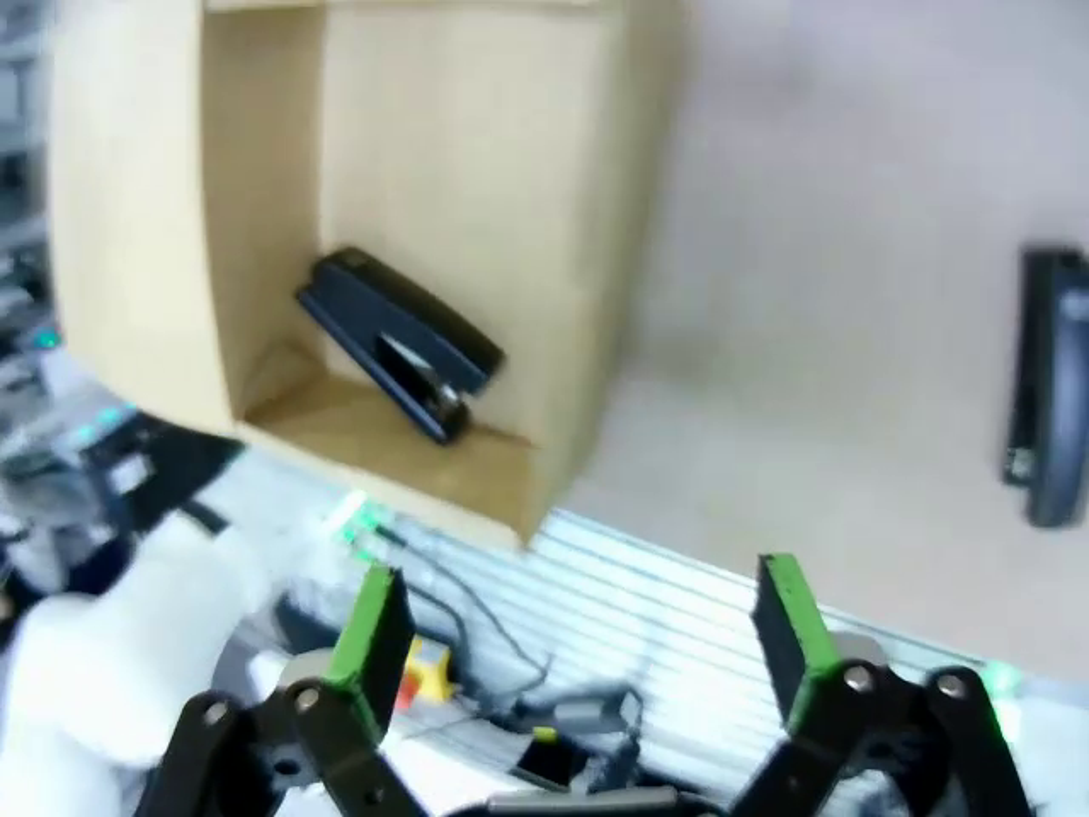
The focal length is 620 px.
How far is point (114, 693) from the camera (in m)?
0.332
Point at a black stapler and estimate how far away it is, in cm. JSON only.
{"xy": [410, 341], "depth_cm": 31.2}
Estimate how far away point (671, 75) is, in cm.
22.0
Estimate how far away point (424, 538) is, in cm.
65.2
